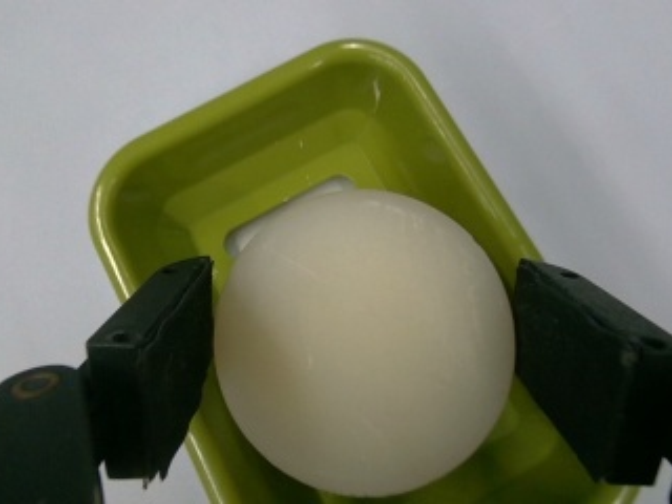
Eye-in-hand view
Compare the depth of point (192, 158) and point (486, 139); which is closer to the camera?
Point (192, 158), by the look of it.
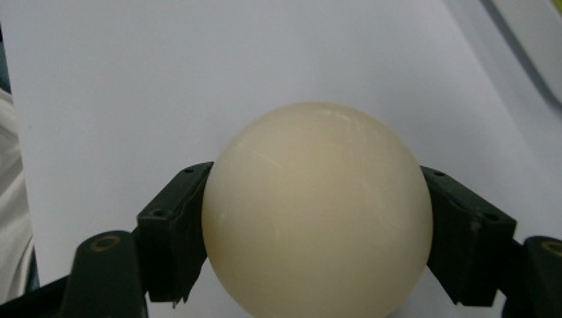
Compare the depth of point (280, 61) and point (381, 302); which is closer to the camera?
Point (381, 302), by the look of it.
